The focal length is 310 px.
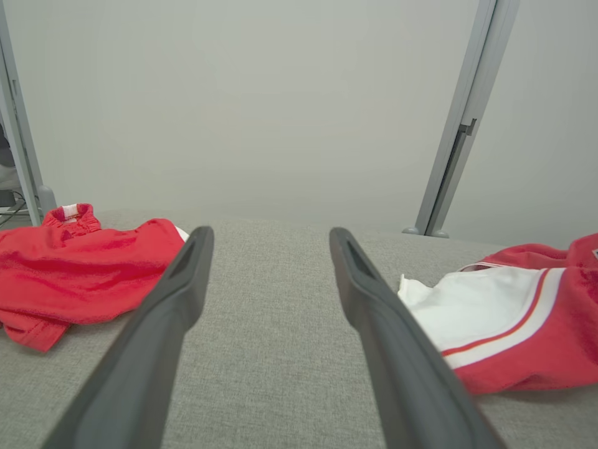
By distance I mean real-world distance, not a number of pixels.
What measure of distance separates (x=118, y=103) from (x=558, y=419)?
2.750 ft

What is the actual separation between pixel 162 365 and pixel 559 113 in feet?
2.700

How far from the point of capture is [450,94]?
0.615 metres

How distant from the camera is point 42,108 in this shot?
0.666 metres

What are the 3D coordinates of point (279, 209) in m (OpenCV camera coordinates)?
(-0.048, -0.035, 0.750)

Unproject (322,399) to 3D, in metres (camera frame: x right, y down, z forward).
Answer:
(0.016, 0.119, 0.210)

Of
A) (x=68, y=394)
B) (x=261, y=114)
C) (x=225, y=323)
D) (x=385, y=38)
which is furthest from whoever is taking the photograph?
(x=261, y=114)

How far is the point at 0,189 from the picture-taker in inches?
42.94

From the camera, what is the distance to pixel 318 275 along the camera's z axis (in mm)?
328

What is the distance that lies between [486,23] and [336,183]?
0.412 m

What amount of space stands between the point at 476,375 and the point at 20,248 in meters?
0.359

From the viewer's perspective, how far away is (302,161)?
692 mm

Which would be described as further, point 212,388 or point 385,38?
point 385,38

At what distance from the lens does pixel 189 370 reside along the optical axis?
0.715ft

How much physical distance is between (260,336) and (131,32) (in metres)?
0.668

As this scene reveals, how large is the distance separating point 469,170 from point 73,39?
0.903 m

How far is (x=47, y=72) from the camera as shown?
2.057ft

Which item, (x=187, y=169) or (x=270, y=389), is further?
(x=187, y=169)

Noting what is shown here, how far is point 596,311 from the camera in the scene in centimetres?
21.3

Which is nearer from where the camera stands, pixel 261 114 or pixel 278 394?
pixel 278 394

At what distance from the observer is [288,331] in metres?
0.258

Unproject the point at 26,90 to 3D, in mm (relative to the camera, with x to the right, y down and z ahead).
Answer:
(-637, -315, 647)

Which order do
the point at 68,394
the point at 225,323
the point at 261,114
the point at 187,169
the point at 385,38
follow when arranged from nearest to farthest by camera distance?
1. the point at 68,394
2. the point at 225,323
3. the point at 385,38
4. the point at 261,114
5. the point at 187,169
